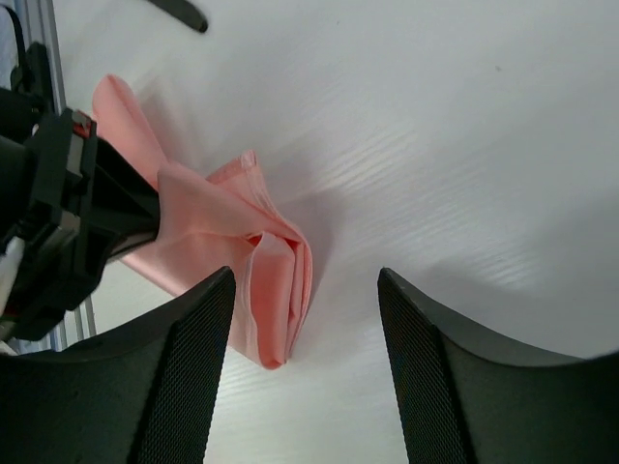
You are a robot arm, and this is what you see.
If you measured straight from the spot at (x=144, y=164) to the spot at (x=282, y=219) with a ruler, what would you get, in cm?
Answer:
Roughly 14.0 cm.
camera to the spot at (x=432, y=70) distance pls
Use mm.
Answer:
Approximately 195 mm.
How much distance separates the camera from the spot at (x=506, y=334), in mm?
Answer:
Depth: 166 mm.
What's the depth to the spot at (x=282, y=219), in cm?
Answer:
20.8 cm or so.
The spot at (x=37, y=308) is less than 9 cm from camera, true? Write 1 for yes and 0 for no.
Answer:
0
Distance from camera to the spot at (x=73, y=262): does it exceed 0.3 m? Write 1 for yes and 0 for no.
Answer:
0
